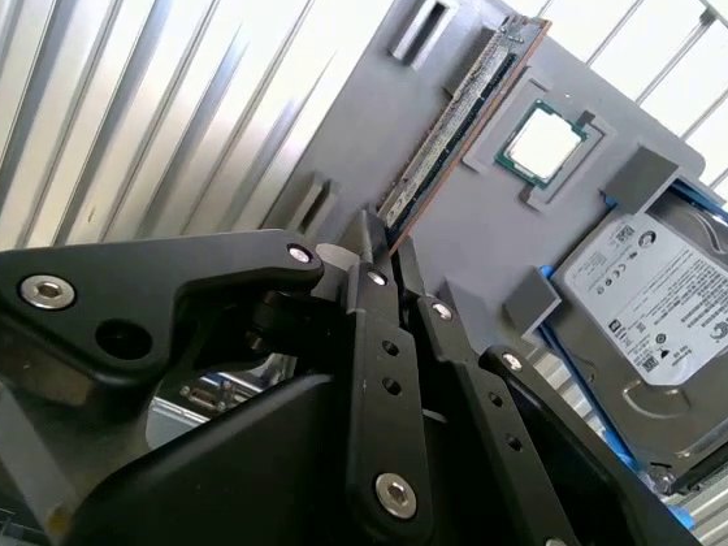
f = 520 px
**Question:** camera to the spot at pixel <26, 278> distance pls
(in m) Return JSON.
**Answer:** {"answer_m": 0.066}

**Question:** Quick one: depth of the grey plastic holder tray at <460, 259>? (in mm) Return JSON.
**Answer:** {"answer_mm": 324}

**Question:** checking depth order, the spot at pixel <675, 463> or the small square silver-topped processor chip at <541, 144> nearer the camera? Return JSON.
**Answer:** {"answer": "spot at pixel <675, 463>"}

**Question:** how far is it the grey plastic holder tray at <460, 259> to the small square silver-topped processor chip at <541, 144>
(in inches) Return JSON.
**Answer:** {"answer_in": 3.3}

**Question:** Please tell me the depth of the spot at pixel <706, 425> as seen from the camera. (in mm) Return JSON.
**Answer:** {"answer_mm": 210}

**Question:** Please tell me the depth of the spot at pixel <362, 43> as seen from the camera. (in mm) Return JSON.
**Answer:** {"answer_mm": 263}

